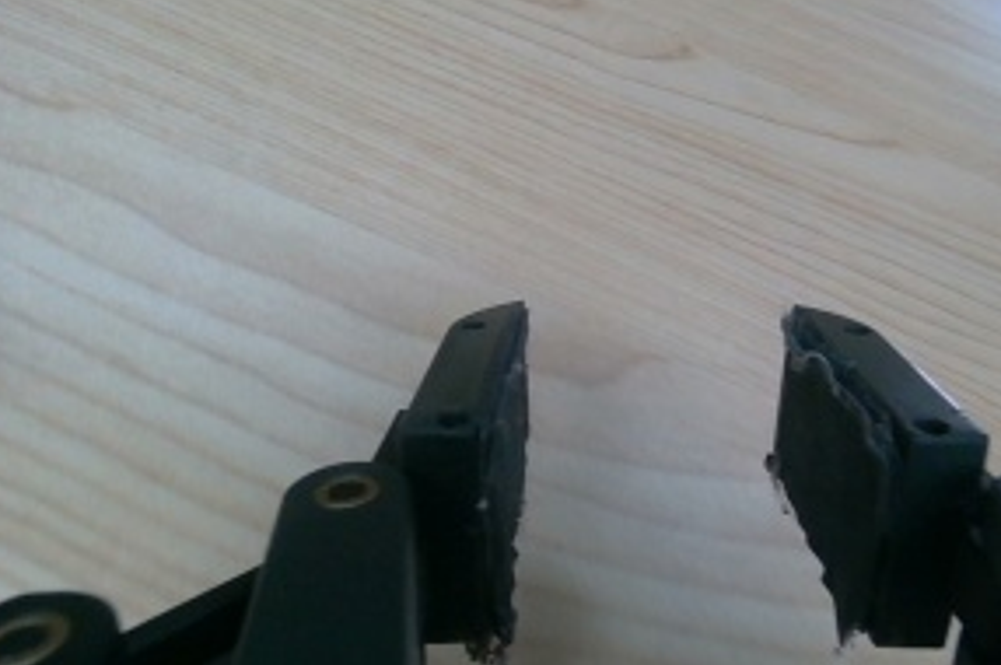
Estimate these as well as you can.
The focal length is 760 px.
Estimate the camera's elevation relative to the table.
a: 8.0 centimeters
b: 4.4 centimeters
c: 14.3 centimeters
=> c
